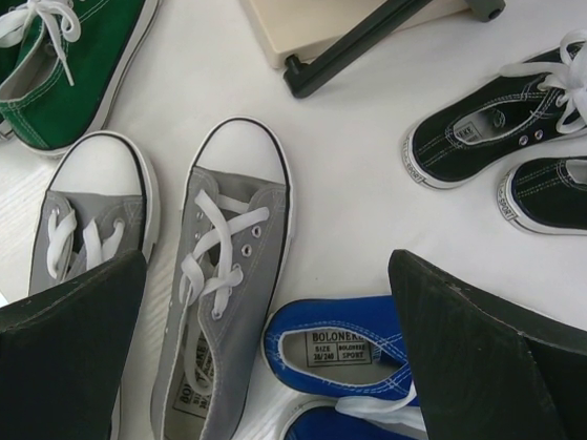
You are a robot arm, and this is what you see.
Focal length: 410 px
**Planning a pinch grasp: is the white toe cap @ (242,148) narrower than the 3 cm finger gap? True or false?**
false

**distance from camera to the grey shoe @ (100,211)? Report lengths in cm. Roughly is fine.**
29

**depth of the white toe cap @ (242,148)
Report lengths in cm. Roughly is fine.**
32

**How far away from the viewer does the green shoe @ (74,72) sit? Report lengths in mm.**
308

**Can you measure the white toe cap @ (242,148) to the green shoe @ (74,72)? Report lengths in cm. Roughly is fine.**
14

